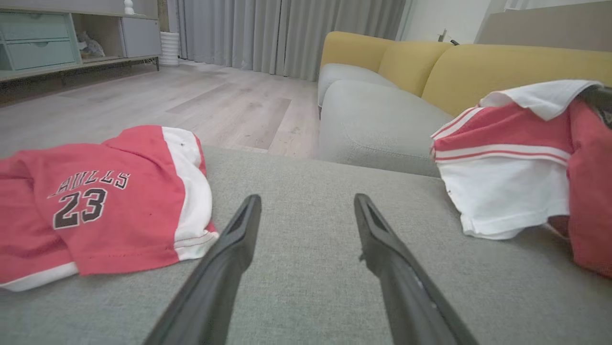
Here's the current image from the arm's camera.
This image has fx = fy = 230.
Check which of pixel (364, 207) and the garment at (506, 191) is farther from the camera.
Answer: That's the garment at (506, 191).
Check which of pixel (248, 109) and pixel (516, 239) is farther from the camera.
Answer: That's pixel (248, 109).
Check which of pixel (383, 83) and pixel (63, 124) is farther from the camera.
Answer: That's pixel (383, 83).
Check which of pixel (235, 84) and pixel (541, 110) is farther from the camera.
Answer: That's pixel (235, 84).
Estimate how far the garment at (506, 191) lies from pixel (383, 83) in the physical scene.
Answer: My estimate is 165 centimetres.
